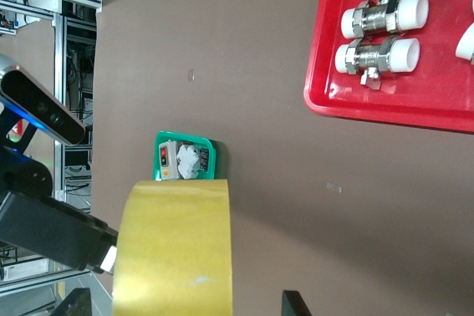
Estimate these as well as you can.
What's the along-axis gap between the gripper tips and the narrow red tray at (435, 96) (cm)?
roughly 27.3 cm
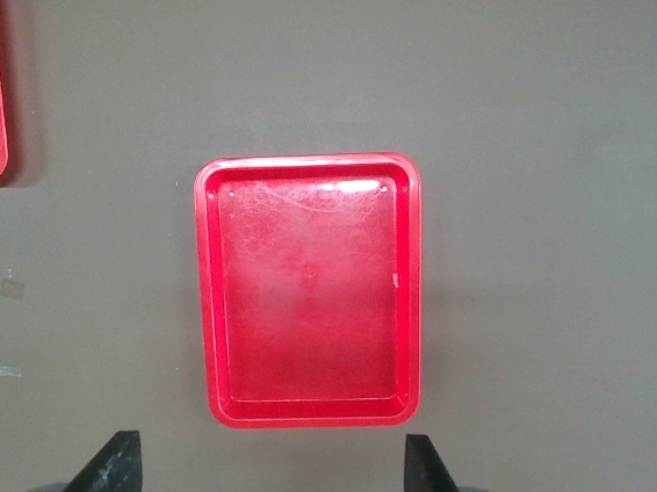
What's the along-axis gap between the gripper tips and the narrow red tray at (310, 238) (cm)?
roughly 40.7 cm
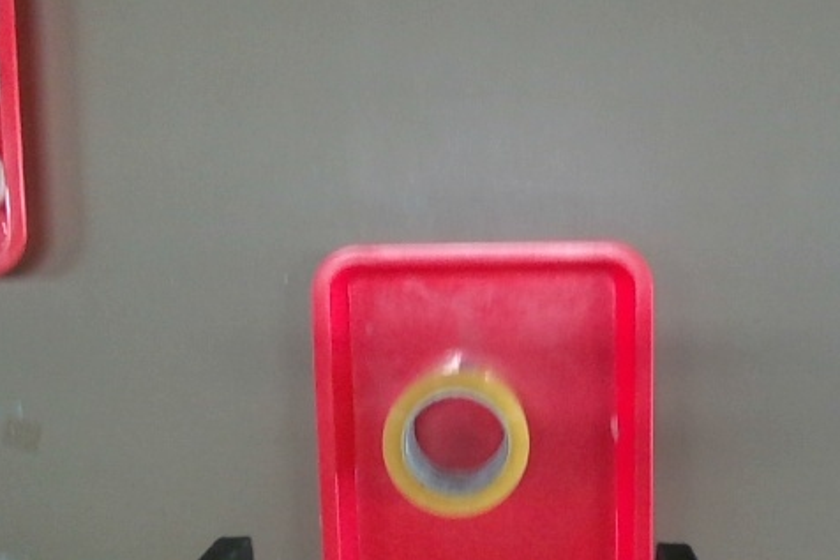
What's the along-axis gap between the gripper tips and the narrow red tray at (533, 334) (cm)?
roughly 40.2 cm
